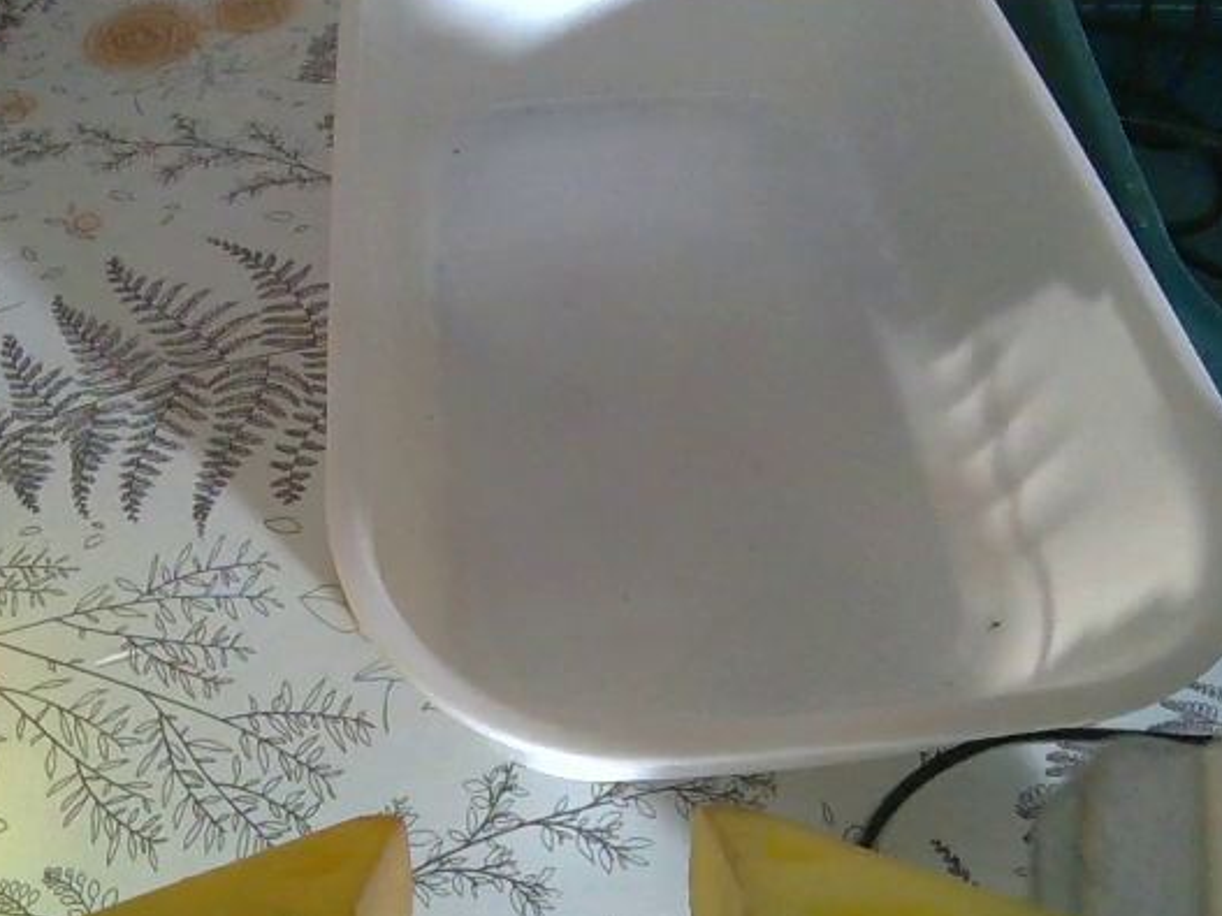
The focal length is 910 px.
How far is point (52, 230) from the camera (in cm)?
27.3
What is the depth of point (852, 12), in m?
0.262
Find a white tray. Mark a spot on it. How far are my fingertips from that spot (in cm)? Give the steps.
Where the fingertips would meet: at (551, 856), depth ~ 9.4 cm
White tray: at (782, 430), depth ~ 23.7 cm
Forward = object depth - fingertip depth = 23.7 - 9.4 = 14.3 cm
Right of the fingertips ~ 6.3 cm
Down from the fingertips ~ -5.9 cm
Total distance = sqrt(forward**2 + right**2 + down**2) = sqrt(14.3**2 + 6.3**2 + (-5.9)**2) = 16.7 cm
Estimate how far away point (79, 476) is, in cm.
23.1
